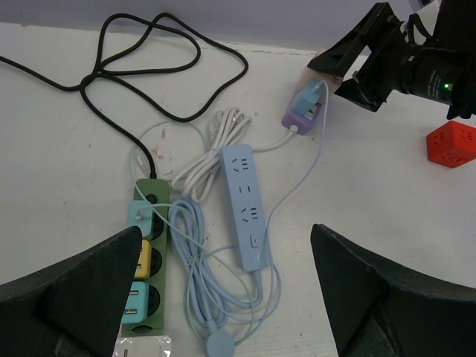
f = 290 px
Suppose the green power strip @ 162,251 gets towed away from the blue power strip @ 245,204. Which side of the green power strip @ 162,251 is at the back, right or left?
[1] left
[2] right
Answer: [2] right
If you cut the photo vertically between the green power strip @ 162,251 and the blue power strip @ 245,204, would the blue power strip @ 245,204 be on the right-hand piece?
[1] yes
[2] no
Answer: [1] yes
